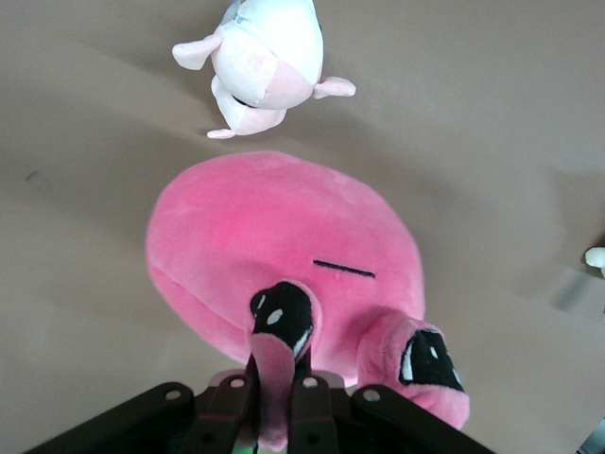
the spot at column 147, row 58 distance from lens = 0.430 m
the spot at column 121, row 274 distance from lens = 0.515 m
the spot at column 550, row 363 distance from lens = 0.796 m
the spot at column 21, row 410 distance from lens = 0.549 m
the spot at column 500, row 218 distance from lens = 0.630 m
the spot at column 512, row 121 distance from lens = 0.569 m
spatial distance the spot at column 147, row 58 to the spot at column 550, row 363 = 0.950 m
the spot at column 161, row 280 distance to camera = 0.216 m
